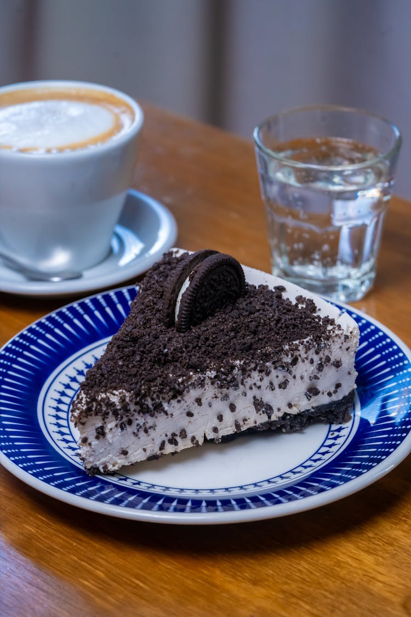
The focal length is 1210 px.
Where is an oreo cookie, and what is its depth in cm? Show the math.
Location: (206, 288)
Edges: (169, 322), (233, 258)
Size in pixels = sqrt((233 - 169)^2 + (322 - 258)^2) = 91 px
Physical size: about 3.5 cm
Distance from the camera = focal length * physical size / size in pixels = 1210 * 3.5 / 91 = 46.5 cm
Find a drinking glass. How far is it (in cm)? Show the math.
Location: (326, 195)
Edges: (324, 106), (331, 299)
Size in pixels = sqrt((331 - 324)^2 + (299 - 106)^2) = 193 px
Physical size: about 8.9 cm
Distance from the camera = focal length * physical size / size in pixels = 1210 * 8.9 / 193 = 55.8 cm
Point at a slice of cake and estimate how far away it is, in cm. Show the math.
Location: (214, 361)
Edges: (74, 406), (352, 320)
Size in pixels = sqrt((352 - 74)^2 + (406 - 320)^2) = 291 px
Physical size: about 11.1 cm
Distance from the camera = focal length * physical size / size in pixels = 1210 * 11.1 / 291 = 46.2 cm
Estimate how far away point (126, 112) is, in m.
0.588
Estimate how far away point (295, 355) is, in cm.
46.2
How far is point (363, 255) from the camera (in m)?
0.564
